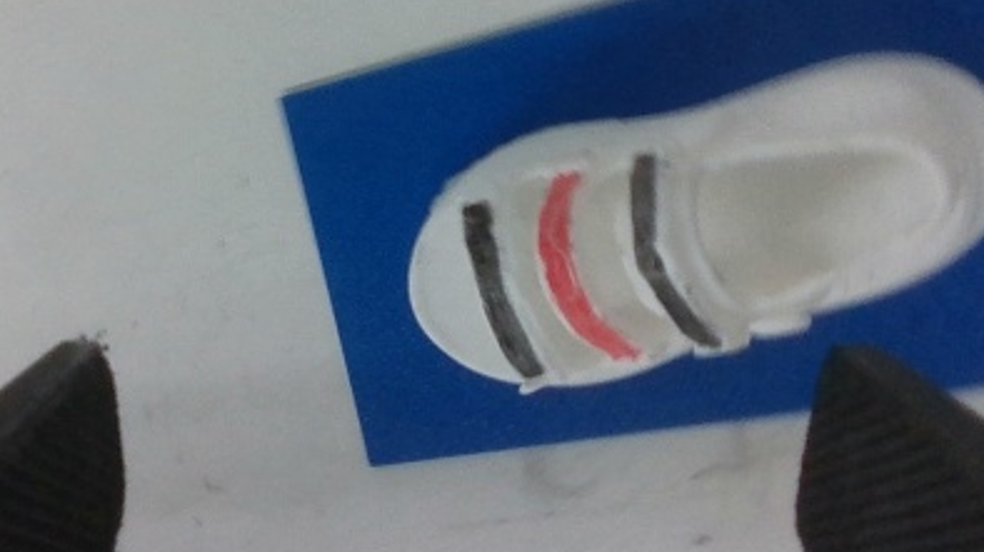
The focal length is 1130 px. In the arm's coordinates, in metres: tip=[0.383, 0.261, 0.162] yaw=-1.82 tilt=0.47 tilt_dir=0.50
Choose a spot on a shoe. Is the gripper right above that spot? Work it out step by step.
Shoe: pixel (640, 241)
Where the gripper would land: (612, 298)
Offset right in the image ≈ 0.006 m
Offset up in the image ≈ 0.012 m
Image right, in the arm's axes = (cos(yaw), sin(yaw)) = (cos(-1.82), sin(-1.82)) = (-0.247, -0.969)
Image up, in the arm's axes = (-sin(yaw), cos(yaw)) = (0.969, -0.247)
Move = offset right · image right + offset up · image up = 0.006 · (-0.247, -0.969) + 0.012 · (0.969, -0.247) = (0.010, -0.009) m
Target = tip + move = (0.383, 0.261) + (0.010, -0.009) = (0.393, 0.252) m
Distance to move = √(0.010² + (-0.009)²) = 0.013 m
Lined up (within 0.02 m)? 0.013 < 0.02, so yes
